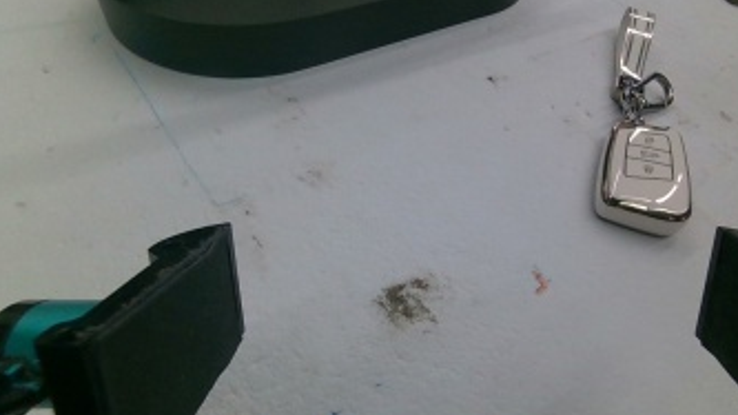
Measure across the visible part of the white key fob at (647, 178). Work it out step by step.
Physical size ≈ 4.1 cm
Edges: (599, 168), (690, 187)
Apparent size = √((690 - 599)² + (187 - 168)²) = 93 px
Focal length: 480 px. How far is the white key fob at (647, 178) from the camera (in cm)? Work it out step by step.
Depth = focal length × physical size / apparent size = 480 × 4.1 / 93 = 21.2 cm
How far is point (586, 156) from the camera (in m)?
0.251
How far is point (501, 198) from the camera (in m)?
0.224
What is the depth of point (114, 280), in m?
0.173
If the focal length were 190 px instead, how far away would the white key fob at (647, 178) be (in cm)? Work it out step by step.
Depth = focal length × physical size / apparent size = 190 × 4.1 / 93 = 8.4 cm
